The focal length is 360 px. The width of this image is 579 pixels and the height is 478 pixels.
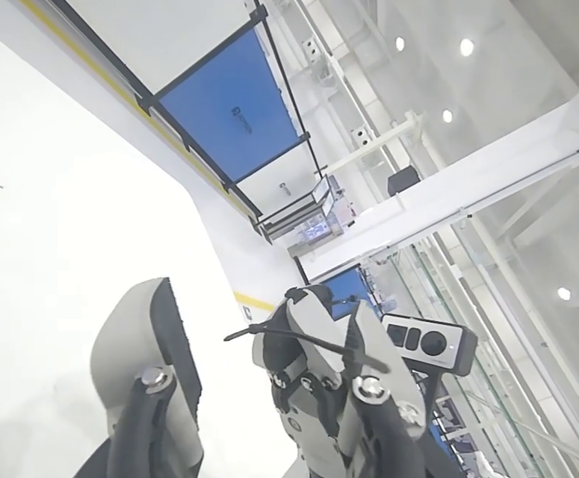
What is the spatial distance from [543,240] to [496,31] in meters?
2.052

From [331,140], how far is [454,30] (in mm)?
1617

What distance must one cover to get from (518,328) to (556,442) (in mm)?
1521

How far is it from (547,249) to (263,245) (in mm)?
3023

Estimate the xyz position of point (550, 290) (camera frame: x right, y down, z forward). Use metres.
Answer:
(2.893, 0.580, 3.937)

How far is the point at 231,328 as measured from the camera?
591 mm

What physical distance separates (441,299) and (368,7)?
3944mm

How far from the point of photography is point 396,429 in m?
0.078

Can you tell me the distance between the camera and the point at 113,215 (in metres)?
0.426

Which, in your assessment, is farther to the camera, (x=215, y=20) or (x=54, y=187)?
(x=215, y=20)

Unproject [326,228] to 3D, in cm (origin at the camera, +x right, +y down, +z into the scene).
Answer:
(40.0, -9.9, 390.2)

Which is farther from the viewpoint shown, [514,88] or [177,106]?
[514,88]

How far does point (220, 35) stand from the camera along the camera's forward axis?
7.469 feet

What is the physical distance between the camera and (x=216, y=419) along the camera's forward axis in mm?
397

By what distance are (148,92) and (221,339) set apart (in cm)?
232.2

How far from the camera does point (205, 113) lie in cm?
271.7

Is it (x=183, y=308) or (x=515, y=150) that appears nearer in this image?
(x=183, y=308)

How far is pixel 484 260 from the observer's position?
4.563m

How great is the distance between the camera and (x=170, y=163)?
98.26 inches

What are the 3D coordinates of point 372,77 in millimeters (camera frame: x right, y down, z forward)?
(1110, -2157, 5221)

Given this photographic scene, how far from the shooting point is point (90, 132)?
1.551ft

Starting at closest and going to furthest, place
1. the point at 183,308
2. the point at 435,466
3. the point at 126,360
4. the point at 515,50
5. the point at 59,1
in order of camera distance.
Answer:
the point at 435,466, the point at 126,360, the point at 183,308, the point at 59,1, the point at 515,50

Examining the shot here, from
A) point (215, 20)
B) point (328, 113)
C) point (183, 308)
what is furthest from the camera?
point (328, 113)
